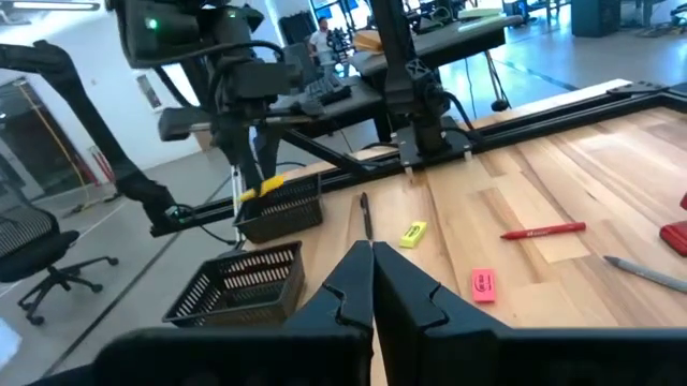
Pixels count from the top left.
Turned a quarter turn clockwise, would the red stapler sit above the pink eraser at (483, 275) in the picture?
no

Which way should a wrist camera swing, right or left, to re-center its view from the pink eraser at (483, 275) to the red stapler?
right

